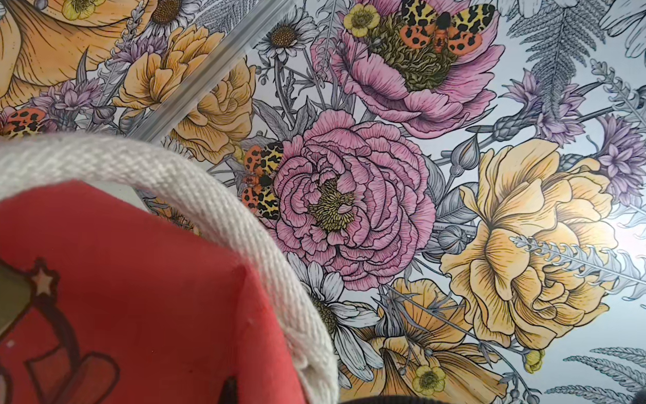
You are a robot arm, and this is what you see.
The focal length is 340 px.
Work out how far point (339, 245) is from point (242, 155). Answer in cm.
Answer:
Around 27.4 cm.
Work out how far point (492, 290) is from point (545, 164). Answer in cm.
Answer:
Around 23.8 cm.
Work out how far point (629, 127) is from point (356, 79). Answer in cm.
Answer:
Around 46.4 cm.
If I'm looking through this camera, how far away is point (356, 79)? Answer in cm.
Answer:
72.0 cm or so.
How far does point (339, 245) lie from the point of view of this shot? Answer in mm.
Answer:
Maybe 748 mm.
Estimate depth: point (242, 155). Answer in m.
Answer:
Its depth is about 0.735 m.
